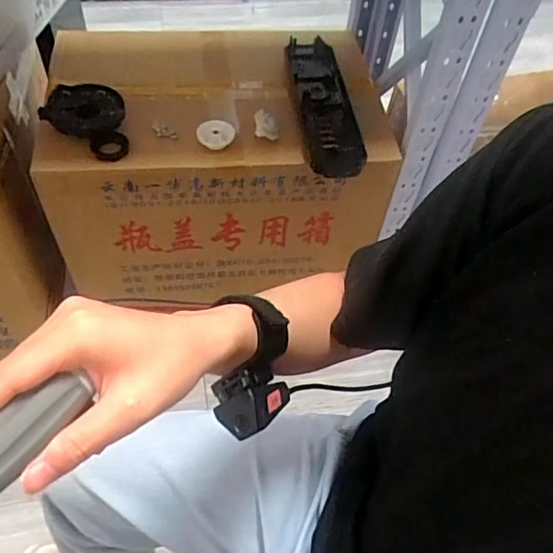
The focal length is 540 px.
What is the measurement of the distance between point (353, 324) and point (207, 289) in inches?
27.79

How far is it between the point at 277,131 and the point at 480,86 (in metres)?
0.307

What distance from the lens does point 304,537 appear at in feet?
1.793

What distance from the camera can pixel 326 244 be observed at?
40.36 inches

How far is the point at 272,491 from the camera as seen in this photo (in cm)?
58.4

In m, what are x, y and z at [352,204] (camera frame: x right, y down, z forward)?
(0.133, -0.126, 0.946)

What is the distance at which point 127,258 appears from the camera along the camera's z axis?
1.010 m

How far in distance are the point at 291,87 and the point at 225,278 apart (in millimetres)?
382

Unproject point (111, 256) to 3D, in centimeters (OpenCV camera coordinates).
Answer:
(-30.9, -3.8, 100.4)

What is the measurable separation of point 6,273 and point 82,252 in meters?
0.134

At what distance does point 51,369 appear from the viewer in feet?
0.848

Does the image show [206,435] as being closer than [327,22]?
Yes

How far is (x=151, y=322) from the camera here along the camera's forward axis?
295mm

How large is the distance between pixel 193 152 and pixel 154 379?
62.3 cm

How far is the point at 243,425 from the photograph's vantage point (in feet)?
1.183

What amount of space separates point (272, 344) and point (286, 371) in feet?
0.271

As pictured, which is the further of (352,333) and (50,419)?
(352,333)

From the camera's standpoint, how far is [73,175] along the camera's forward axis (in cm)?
83.0

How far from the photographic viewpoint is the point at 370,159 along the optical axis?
2.716 ft

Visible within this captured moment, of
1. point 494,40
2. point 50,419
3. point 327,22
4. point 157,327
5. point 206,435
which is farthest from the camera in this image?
point 327,22

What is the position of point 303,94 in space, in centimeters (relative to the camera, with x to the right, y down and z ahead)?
(4.6, -30.9, 91.2)

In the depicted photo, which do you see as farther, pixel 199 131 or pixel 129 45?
pixel 129 45

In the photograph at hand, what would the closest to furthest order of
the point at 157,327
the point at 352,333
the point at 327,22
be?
1. the point at 157,327
2. the point at 352,333
3. the point at 327,22
